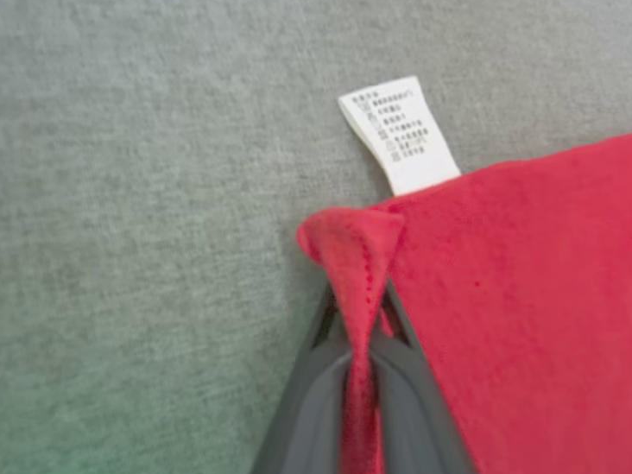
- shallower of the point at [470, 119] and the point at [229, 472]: the point at [229, 472]
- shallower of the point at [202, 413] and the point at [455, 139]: the point at [202, 413]
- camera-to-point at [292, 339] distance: 9.5 centimeters
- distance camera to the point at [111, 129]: 9.1 centimeters
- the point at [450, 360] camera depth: 10.1 centimeters
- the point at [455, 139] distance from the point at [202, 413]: 9.4 centimeters
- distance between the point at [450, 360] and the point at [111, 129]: 9.2 centimeters
